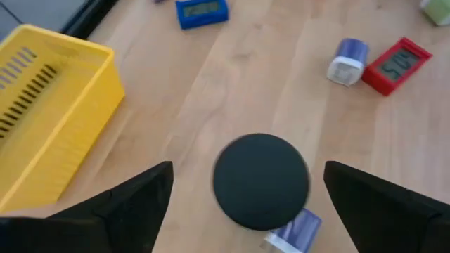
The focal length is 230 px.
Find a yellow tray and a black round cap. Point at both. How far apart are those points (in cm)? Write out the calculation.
Yellow tray: at (61, 91), depth: about 25.0 cm
Black round cap: at (260, 179), depth: about 10.4 cm
Offset across the image: about 20.9 cm
Depth offset = 25.0 - 10.4 = 14.6 cm
Distance = sqrt(offset across the image^2 + depth offset^2) = sqrt(20.9^2 + 14.6^2) = 25.5 cm
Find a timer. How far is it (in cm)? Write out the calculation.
Position in the image: (397, 64)
Edges: (371, 86), (418, 45)
Apparent span = sqrt((418 - 371)^2 + (86 - 45)^2) = 62 px
True span: about 6.3 cm
Depth = focal length * true span / apparent span = 230 * 6.3 / 62 = 23.4 cm
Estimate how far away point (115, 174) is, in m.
0.212
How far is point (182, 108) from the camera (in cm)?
23.7
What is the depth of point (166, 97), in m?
0.243
